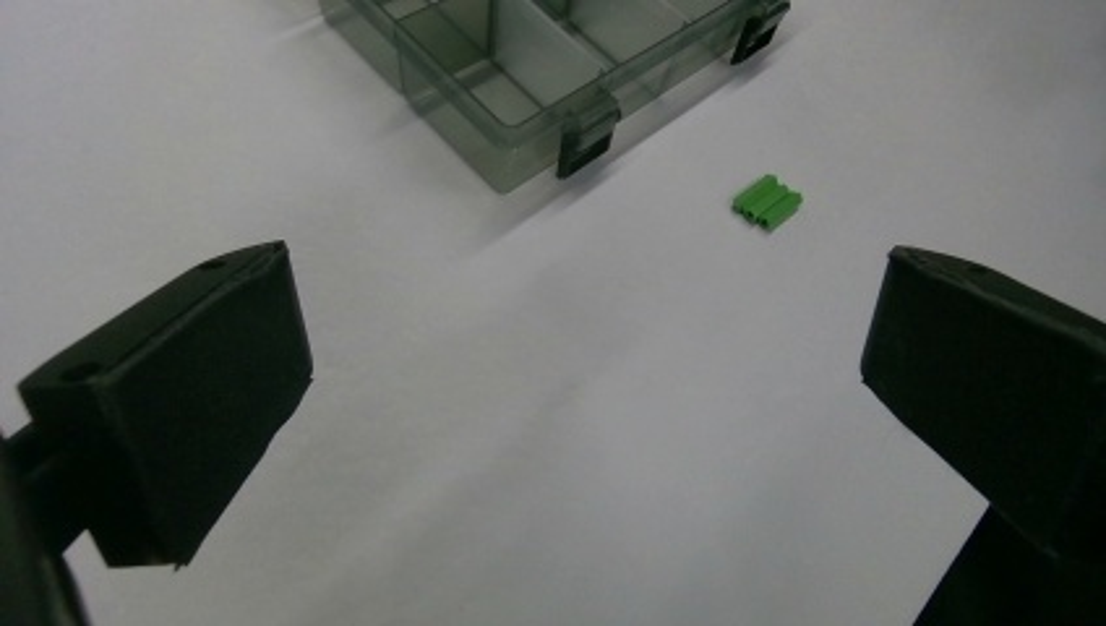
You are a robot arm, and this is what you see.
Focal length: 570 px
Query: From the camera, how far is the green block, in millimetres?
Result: 240
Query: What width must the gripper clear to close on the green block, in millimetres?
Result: 21
